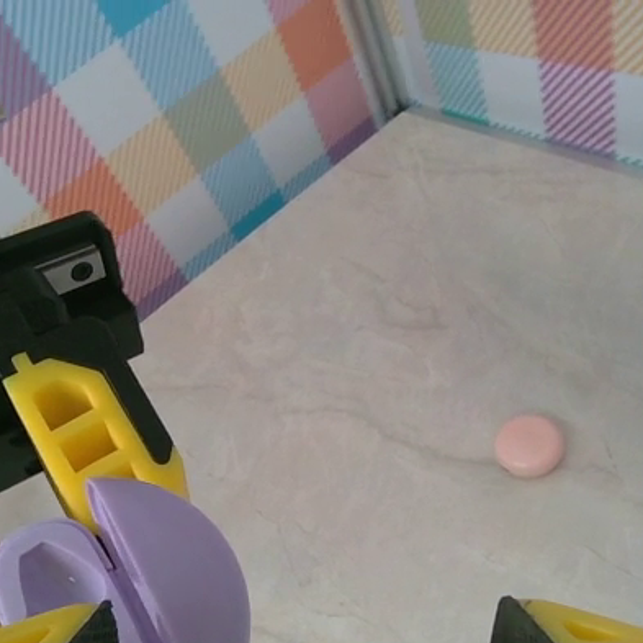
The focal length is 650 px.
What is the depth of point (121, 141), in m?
0.73
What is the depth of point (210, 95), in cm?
75.9
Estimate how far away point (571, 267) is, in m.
0.57
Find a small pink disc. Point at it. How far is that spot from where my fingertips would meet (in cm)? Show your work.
Where the fingertips would meet: pixel (303, 637), depth ≈ 9.3 cm
Small pink disc: pixel (529, 444), depth ≈ 46.5 cm
Ahead = object depth - fingertip depth = 46.5 - 9.3 = 37.2 cm
Right of the fingertips ≈ 17.0 cm
Down from the fingertips ≈ 0.1 cm
Straight-line distance = √(ahead² + right² + down²) = √(37.2² + 17.0² + 0.1²) = 40.9 cm
